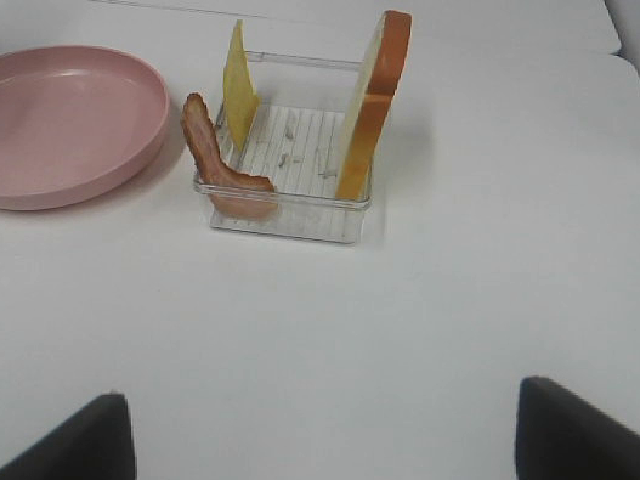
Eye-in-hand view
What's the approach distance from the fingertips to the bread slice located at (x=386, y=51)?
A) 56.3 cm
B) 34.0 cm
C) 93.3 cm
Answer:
B
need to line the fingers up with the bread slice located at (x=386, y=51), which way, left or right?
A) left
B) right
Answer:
B
